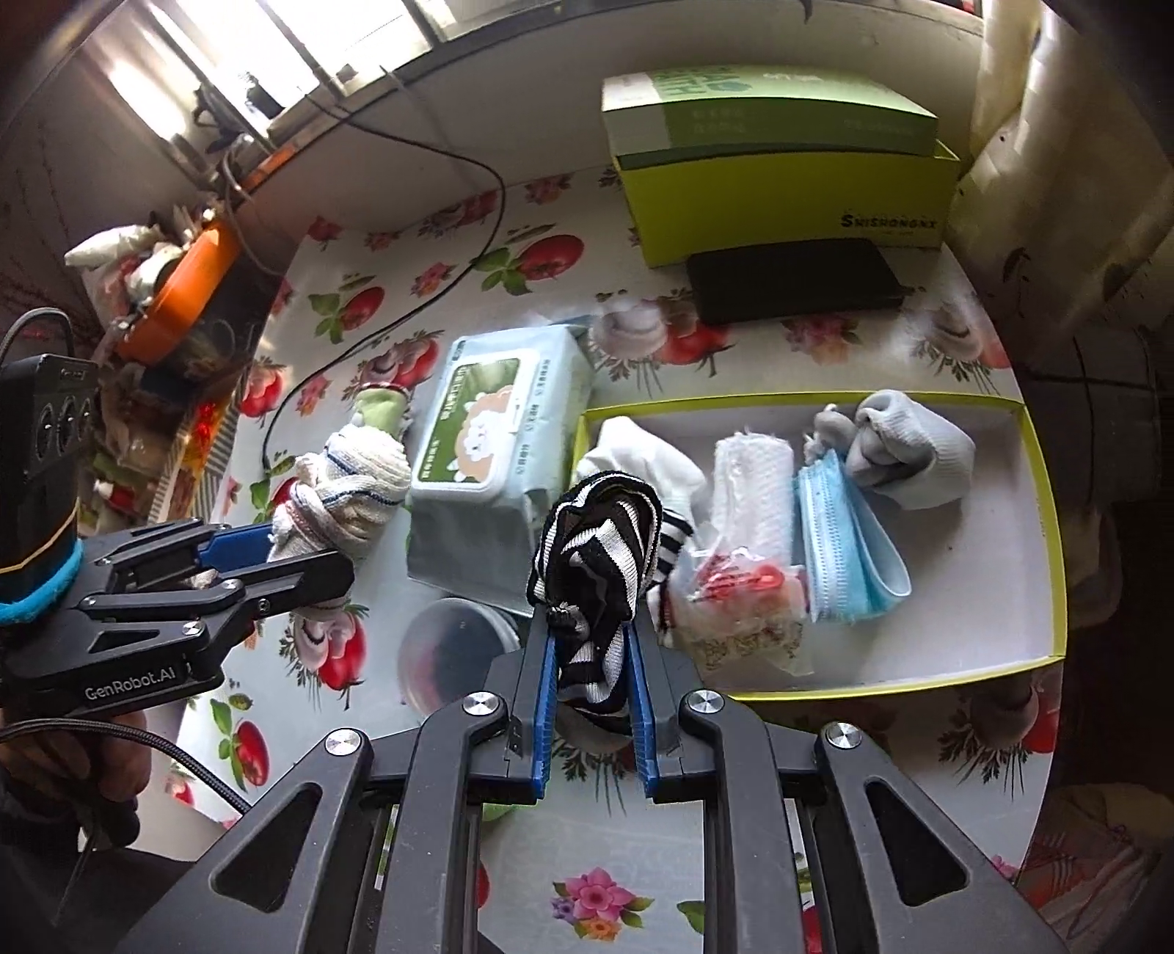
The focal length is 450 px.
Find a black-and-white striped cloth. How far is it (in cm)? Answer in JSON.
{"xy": [609, 541], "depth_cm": 10.5}
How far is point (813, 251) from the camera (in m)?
0.283
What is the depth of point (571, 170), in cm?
42.0
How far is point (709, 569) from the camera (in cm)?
18.4
